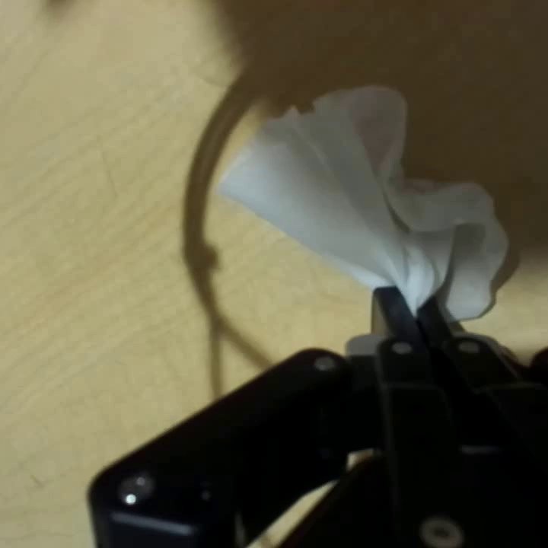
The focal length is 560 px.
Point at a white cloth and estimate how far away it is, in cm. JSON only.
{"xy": [334, 183], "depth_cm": 15.7}
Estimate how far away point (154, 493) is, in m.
0.09
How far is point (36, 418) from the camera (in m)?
0.27
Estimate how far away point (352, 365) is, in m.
0.13
